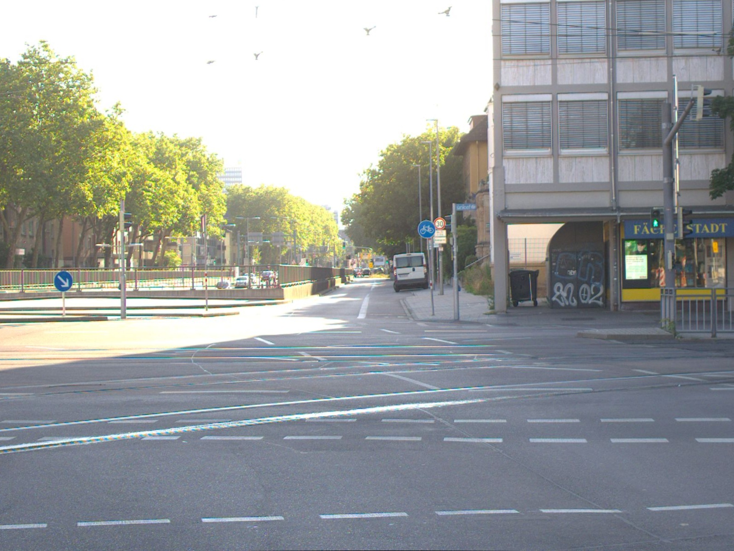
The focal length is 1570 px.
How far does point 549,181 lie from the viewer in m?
49.6

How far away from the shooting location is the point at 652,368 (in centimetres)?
2196

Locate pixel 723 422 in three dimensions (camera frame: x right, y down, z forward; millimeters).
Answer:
(3361, 1377, 14805)

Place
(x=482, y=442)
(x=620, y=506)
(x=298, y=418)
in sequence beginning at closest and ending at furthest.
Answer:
(x=620, y=506) < (x=482, y=442) < (x=298, y=418)

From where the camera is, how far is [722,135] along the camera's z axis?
48965mm

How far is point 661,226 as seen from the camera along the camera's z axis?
4761cm

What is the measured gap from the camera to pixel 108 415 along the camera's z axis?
1608cm

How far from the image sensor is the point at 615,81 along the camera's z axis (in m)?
49.3

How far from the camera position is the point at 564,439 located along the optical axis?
540 inches

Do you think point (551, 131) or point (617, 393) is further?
point (551, 131)

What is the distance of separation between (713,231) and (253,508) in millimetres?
39311

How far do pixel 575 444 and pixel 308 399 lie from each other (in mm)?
5202

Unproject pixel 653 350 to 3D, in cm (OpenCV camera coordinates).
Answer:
(495, 129, 2720)

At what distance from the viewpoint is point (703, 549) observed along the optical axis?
8.53m

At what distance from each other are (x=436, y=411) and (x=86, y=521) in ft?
22.9

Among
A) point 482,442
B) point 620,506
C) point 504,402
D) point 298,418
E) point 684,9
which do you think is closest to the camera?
point 620,506

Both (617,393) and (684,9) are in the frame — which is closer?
(617,393)

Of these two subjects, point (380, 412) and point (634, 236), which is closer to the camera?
point (380, 412)

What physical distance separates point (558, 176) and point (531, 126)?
180 centimetres

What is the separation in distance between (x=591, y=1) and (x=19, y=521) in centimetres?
4209

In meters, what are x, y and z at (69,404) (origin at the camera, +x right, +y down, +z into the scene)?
(-3.34, 1.44, 17.67)

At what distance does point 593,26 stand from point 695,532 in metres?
41.5

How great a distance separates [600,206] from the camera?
49.4 metres
